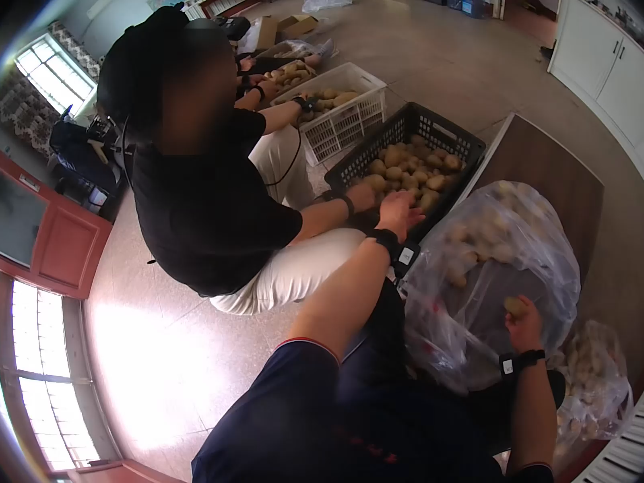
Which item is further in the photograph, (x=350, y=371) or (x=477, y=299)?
(x=477, y=299)

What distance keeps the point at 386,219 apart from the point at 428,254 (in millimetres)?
170

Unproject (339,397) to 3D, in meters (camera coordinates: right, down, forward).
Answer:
(0.029, 0.295, 0.403)

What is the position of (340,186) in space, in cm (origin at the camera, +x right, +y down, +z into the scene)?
(6.5, -19.8, 88.0)

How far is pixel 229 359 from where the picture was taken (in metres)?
1.043

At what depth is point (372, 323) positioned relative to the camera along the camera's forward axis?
43.0 cm

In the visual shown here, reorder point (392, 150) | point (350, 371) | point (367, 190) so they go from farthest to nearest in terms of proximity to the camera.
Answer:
point (392, 150)
point (367, 190)
point (350, 371)

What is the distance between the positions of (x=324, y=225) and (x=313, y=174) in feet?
2.249

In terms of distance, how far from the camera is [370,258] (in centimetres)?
40.4

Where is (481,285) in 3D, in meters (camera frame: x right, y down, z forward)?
(0.436, 0.121, 0.571)

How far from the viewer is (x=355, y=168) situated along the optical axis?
886 mm

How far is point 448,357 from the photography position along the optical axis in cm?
46.2

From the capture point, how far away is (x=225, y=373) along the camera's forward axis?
1.025m

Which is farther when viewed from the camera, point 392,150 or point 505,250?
point 392,150

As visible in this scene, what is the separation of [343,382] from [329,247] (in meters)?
0.300

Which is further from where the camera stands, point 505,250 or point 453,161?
point 453,161

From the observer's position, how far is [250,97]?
0.779 meters

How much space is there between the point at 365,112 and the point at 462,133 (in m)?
0.493

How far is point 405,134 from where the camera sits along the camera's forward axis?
1.007 metres

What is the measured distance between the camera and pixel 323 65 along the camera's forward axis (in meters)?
1.575

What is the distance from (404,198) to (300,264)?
27.7cm

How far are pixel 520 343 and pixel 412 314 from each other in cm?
28.0

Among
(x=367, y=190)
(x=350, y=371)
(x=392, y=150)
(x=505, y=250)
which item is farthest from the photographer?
(x=392, y=150)
